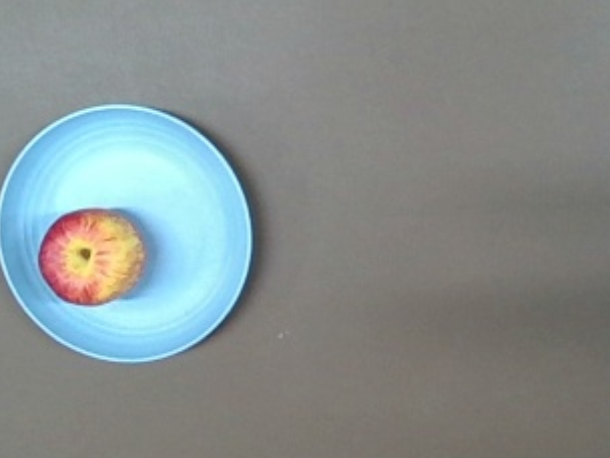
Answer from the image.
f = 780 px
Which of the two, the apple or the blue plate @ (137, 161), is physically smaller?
The apple.

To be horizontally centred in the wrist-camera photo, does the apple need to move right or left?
Right.

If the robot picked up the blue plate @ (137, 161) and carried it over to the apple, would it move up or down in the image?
Down.

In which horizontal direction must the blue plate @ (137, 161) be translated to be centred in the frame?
Right.

